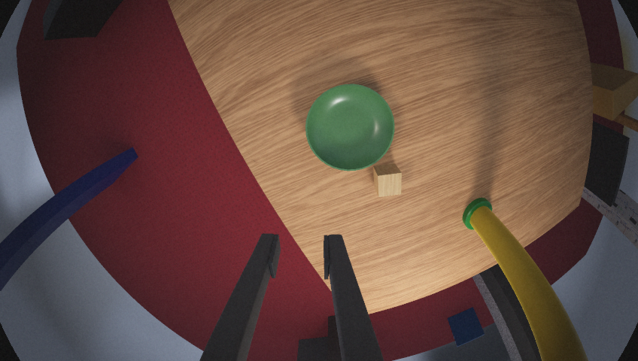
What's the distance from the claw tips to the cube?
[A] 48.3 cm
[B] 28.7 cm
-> B
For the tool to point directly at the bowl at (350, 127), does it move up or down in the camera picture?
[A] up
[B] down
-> A
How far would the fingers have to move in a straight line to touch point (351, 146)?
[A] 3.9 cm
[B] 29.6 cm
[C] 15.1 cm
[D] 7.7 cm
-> B
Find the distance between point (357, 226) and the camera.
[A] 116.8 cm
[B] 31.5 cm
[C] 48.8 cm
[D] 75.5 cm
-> C
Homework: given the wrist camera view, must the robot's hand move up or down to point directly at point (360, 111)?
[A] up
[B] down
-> A
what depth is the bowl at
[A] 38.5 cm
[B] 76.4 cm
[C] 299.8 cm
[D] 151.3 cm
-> A
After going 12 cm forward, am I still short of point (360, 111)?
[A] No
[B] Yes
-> B
